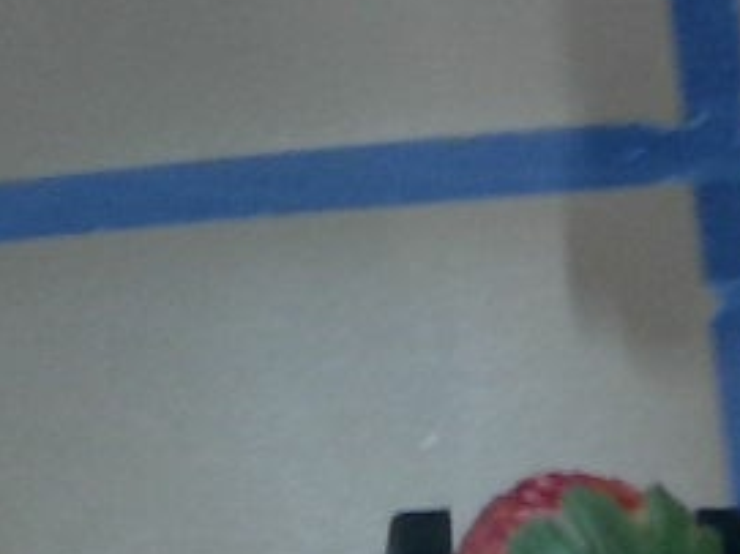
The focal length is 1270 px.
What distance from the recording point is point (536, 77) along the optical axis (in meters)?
0.180

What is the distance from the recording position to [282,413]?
20.8 cm

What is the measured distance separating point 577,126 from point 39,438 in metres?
0.105

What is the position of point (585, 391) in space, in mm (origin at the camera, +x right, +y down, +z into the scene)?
(33, 17, 194)

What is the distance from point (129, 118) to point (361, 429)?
0.061 meters

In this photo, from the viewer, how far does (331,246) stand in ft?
0.645

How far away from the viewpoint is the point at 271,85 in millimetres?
190

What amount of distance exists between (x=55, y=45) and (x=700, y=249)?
0.103 meters

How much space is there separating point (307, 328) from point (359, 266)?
0.014 metres

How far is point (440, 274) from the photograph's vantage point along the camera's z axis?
0.635 ft

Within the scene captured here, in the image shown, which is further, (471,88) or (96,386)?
(96,386)

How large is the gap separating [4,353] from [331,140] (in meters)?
0.069

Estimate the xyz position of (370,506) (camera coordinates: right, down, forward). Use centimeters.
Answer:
(0.0, 3.6, 20.9)

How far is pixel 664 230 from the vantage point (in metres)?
0.182

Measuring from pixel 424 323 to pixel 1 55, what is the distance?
0.078 meters

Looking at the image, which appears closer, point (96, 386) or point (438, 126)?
point (438, 126)

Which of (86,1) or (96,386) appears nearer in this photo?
(86,1)

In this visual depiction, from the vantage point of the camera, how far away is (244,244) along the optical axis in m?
0.200

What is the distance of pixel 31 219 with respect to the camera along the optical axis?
208mm

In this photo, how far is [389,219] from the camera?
0.632ft

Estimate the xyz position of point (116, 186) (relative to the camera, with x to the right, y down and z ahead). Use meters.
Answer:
(-0.040, -0.014, 0.202)
